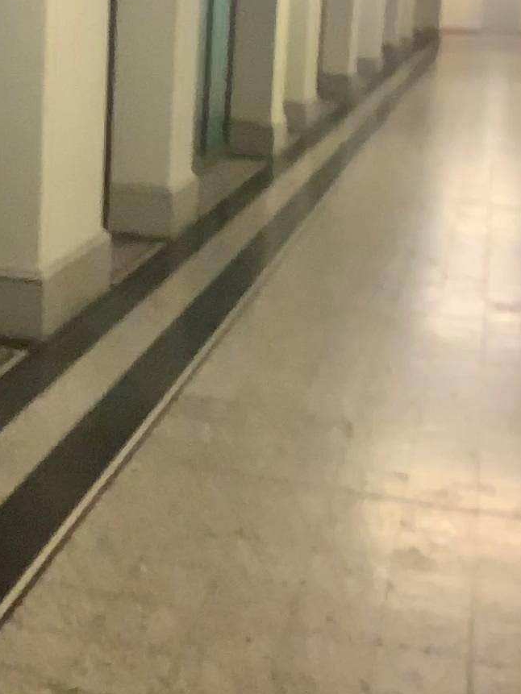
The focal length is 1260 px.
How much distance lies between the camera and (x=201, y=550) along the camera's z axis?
3346 millimetres

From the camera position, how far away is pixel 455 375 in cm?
487

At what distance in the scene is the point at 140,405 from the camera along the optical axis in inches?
171

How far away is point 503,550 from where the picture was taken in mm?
3483

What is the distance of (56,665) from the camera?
9.06 feet

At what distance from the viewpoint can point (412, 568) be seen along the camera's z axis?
333cm

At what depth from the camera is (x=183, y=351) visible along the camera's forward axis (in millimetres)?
4893

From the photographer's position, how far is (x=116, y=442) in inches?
158

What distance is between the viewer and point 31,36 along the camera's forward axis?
4.66 m
